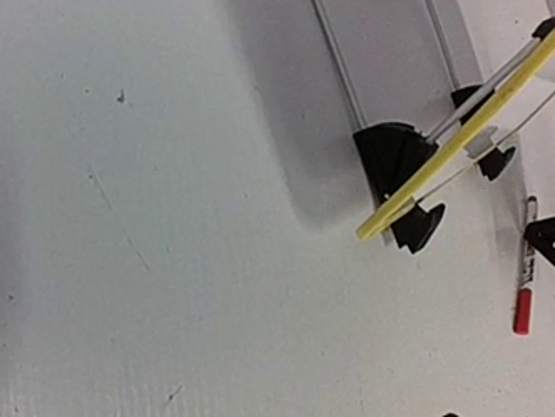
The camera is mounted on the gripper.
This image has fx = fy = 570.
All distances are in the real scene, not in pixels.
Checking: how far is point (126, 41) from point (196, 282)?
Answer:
4.0 in.
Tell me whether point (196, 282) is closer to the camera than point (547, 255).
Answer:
Yes.
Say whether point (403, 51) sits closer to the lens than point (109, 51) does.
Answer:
No.
